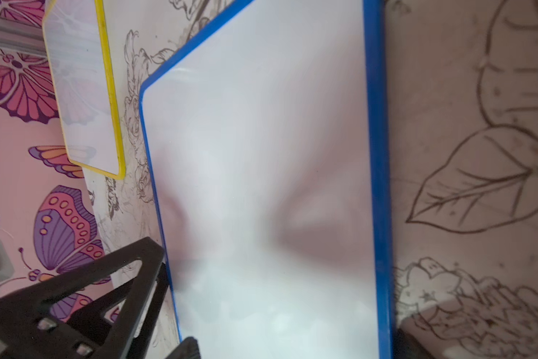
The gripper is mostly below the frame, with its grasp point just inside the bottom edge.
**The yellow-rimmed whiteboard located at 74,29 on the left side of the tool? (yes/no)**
yes

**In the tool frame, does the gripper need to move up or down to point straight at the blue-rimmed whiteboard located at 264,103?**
up

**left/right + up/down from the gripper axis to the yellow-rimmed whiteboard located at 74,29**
27.6 centimeters to the left; 14.3 centimeters up

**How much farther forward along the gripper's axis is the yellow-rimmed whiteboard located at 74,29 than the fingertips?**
29.5 centimeters

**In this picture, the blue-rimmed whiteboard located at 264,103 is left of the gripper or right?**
left

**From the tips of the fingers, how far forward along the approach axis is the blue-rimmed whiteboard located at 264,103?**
6.8 centimeters

